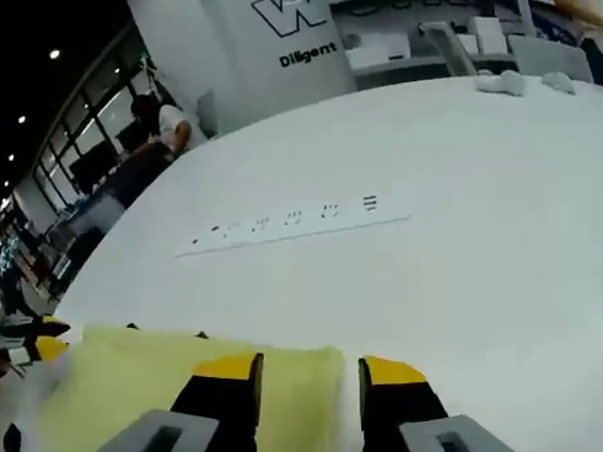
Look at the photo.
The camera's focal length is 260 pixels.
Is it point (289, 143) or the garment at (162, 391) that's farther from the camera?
Point (289, 143) is the farther one.

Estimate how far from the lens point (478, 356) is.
Roughly 4.4 inches.

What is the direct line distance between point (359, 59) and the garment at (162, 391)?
roughly 73.5 inches

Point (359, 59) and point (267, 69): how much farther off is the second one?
By about 24.8 inches.

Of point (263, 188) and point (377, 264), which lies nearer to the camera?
It's point (377, 264).

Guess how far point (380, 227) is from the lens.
Around 9.0 inches.

